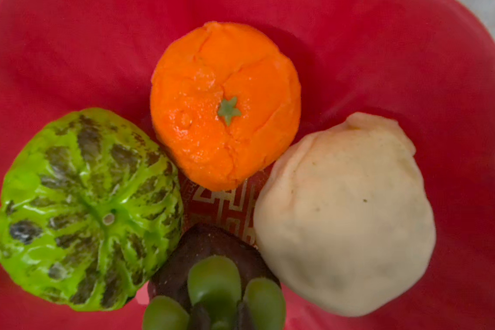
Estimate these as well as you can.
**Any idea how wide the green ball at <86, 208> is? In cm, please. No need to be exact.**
6cm.

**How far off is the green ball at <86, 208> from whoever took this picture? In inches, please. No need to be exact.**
4in.

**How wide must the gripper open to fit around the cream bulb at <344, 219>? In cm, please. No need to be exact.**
7cm.

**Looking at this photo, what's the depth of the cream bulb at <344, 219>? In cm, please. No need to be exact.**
11cm.

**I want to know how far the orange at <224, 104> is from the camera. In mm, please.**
112mm.

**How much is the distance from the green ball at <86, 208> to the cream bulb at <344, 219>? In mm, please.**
93mm.

